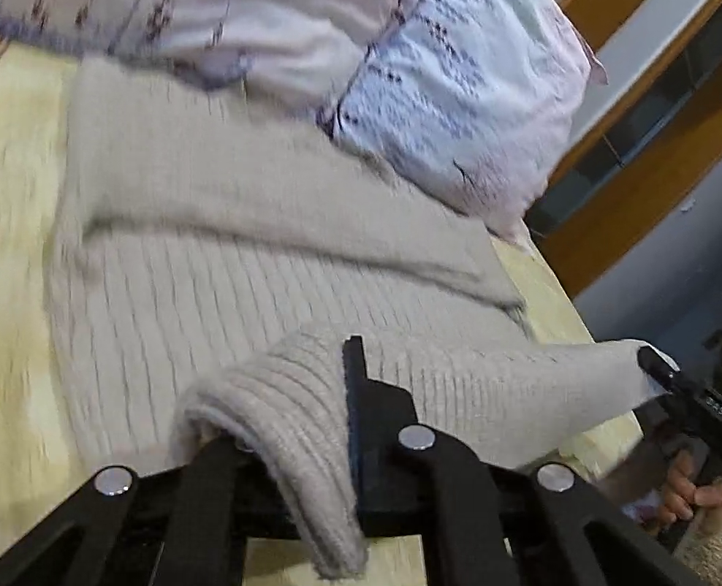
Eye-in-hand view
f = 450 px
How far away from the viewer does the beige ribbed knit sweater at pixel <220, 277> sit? approximately 0.243 metres
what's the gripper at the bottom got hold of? part of a beige ribbed knit garment
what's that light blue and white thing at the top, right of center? it's a pillow with a printed pattern.
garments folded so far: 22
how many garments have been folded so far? 22 garments
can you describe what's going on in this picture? a beige ribbed knit garment is spread out and partly folded on a pale yellow surface, with patterned pillows behind it. a black gripper is in the foreground with part of the knit in its jaws, and another black gripper on the right is pulling at a different end. a person's hand shows at the right edge.
